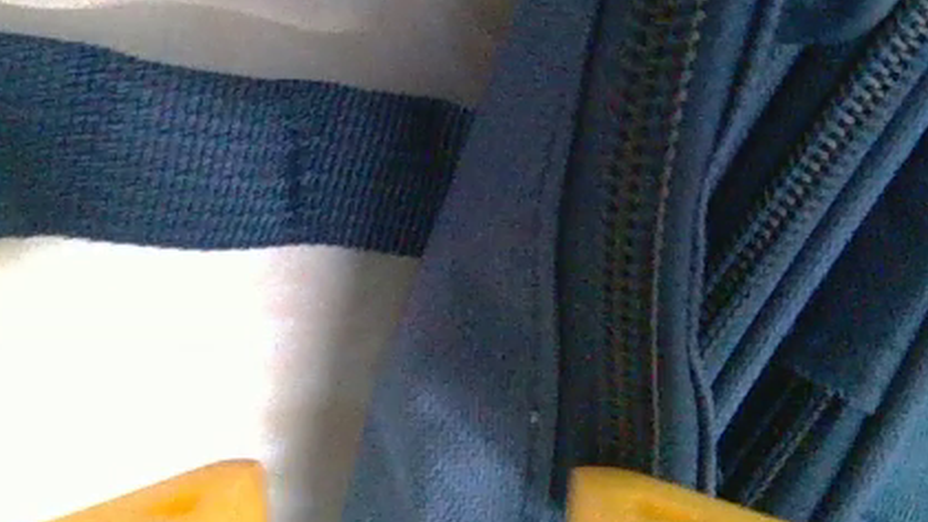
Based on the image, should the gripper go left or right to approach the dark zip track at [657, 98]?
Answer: right
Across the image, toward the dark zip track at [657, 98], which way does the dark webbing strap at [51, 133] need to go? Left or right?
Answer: right
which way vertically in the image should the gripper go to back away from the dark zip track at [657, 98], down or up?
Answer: down
